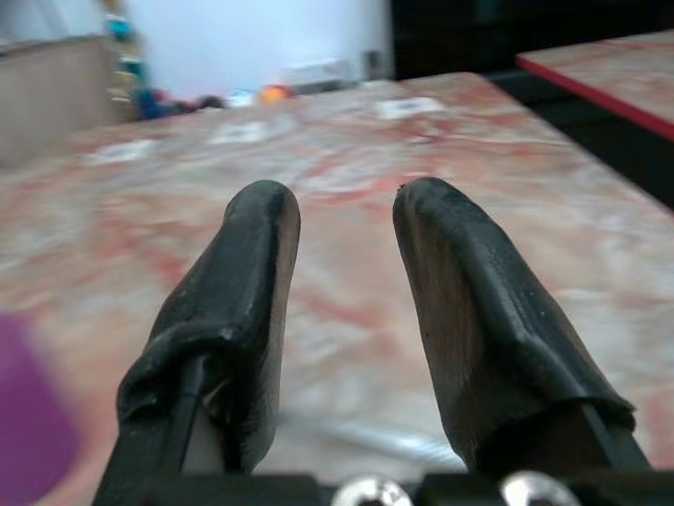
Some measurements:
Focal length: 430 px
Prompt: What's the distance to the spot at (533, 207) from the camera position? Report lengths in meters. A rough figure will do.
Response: 0.39 meters

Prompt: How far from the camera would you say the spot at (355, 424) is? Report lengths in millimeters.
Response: 229 millimeters

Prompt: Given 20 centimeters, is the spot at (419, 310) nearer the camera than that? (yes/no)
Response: Yes

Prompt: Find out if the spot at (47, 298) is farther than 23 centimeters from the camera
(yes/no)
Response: Yes

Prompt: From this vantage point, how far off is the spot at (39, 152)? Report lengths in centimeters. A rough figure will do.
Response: 98 centimeters

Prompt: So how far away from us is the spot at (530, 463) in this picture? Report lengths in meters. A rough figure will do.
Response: 0.07 meters

